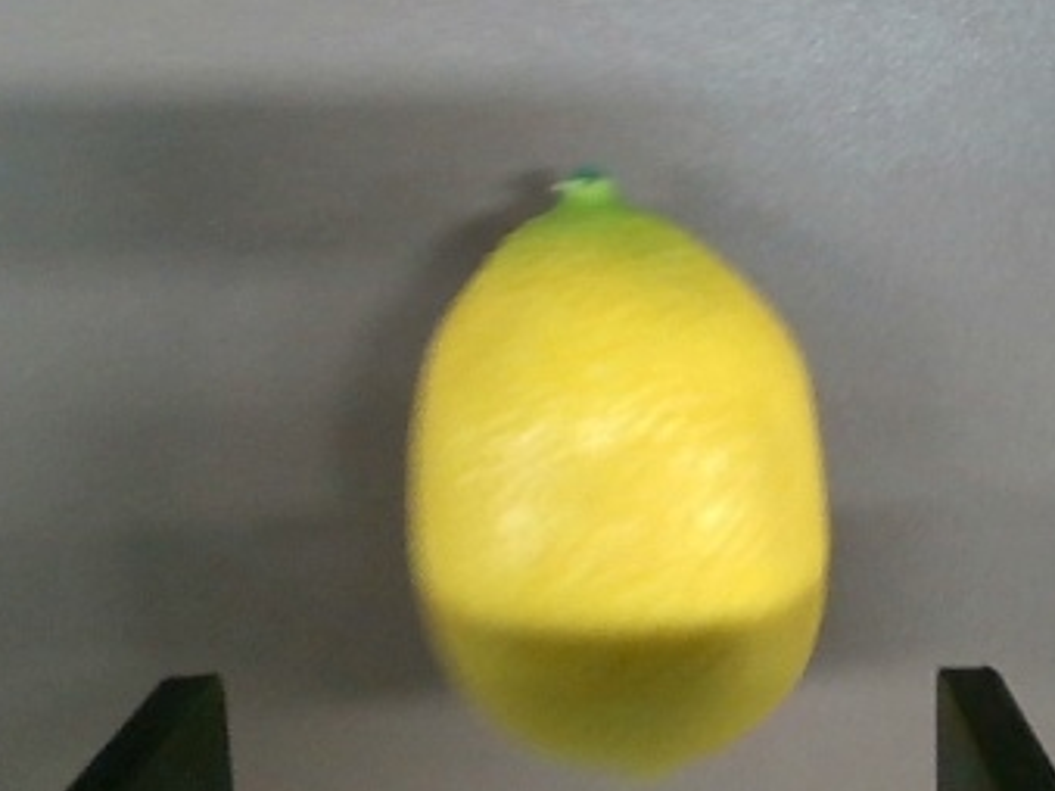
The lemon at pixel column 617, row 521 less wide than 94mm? yes
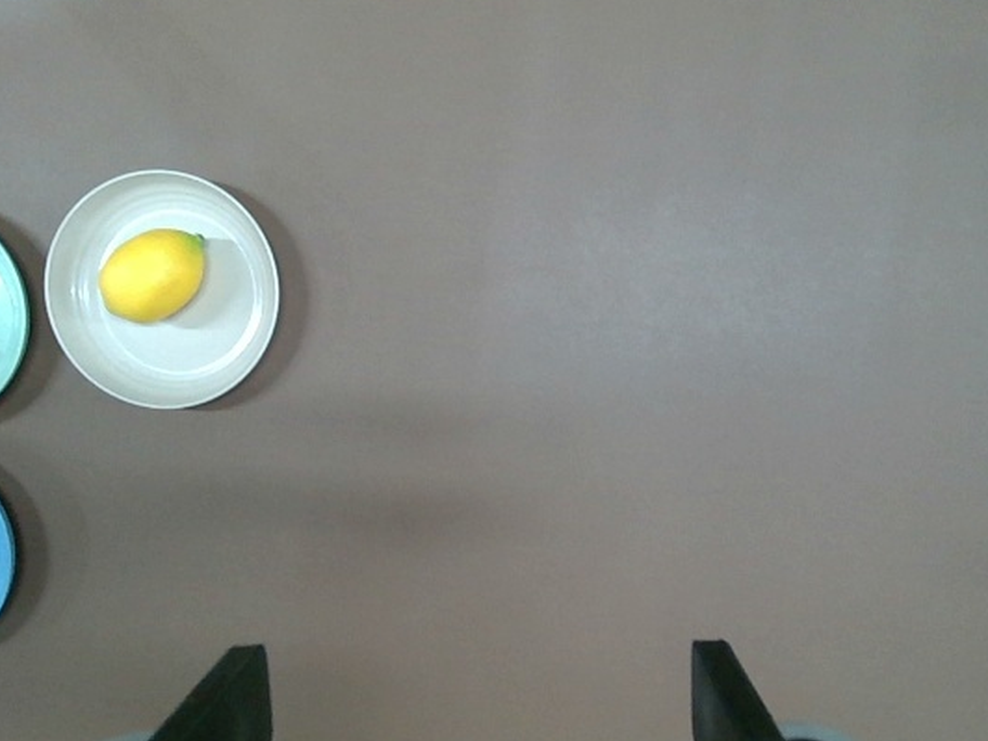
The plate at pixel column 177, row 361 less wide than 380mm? yes
